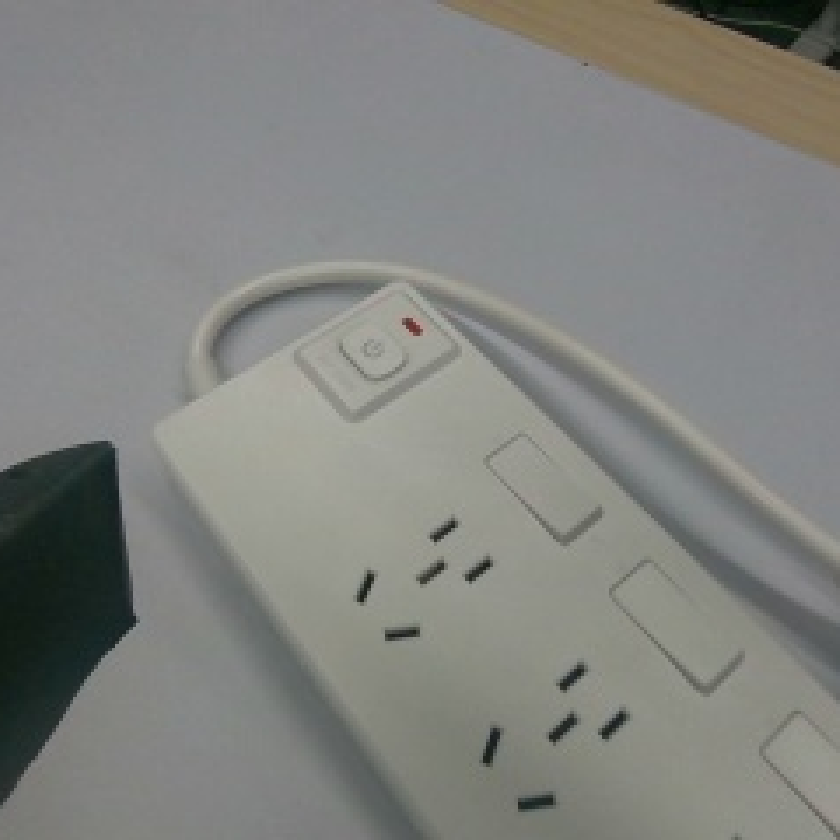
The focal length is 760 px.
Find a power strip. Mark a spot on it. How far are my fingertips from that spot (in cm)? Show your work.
Where the fingertips would meet: at (482, 463), depth ~ 11.2 cm
Power strip: at (565, 691), depth ~ 16.4 cm
Ahead = object depth - fingertip depth = 16.4 - 11.2 = 5.2 cm
Right of the fingertips ~ 2.2 cm
Down from the fingertips ~ 5.2 cm
Straight-line distance = sqrt(ahead**2 + right**2 + down**2) = sqrt(5.2**2 + 2.2**2 + 5.2**2) = 7.7 cm
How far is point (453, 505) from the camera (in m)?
0.186
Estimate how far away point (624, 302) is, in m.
0.253
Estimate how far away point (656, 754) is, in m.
0.157
